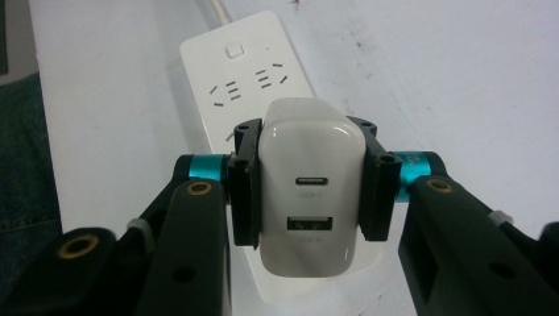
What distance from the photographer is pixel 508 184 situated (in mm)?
215

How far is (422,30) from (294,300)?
249mm

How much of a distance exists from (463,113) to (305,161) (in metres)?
0.201

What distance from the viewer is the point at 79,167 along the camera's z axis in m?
0.249

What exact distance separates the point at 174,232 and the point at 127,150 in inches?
8.57

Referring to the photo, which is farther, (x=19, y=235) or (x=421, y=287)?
(x=19, y=235)

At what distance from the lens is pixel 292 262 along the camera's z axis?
10.2cm

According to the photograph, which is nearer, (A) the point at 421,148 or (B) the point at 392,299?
(B) the point at 392,299

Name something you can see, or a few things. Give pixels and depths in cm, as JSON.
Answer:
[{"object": "white charger", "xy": [310, 171], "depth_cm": 9.2}]

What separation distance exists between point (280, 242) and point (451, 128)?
0.196 metres

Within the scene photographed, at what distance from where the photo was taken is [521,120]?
22.4 cm

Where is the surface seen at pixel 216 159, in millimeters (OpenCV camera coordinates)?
(-21, 0, 96)

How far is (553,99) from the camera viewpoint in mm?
225

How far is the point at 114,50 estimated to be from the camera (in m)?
0.275

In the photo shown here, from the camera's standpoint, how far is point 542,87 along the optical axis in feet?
0.749

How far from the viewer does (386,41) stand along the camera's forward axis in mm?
251

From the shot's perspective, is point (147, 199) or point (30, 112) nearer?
point (147, 199)

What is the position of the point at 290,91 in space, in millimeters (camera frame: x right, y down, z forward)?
(9, -51, 215)
